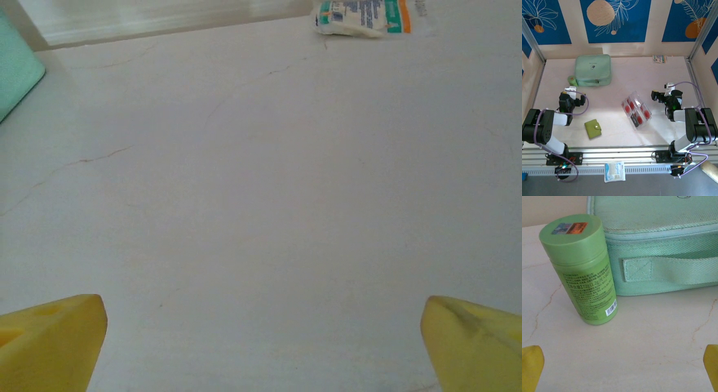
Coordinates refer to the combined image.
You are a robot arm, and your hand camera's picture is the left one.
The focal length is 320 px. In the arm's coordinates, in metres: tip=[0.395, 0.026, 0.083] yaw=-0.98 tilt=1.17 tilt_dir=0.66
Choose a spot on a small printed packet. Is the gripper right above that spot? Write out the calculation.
Small printed packet: pixel (362, 16)
Going straight down, the gripper lands at: (288, 367)
Error right in the picture ≈ 0.096 m
Error up in the picture ≈ 0.326 m
Picture right, in the arm's axes = (cos(yaw), sin(yaw)) = (cos(-0.98), sin(-0.98)) = (0.557, -0.830)
Picture up, in the arm's axes = (-sin(yaw), cos(yaw)) = (0.830, 0.557)
Move = error right · picture right + error up · picture up = 0.096 · (0.557, -0.830) + 0.326 · (0.830, 0.557) = (0.324, 0.102) m
New position = tip + move = (0.395, 0.026) + (0.324, 0.102) = (0.719, 0.128) m
Distance to move = √(0.324² + 0.102²) = 0.340 m
Lined up (within 0.02 m)? 0.340 ≥ 0.02, so no
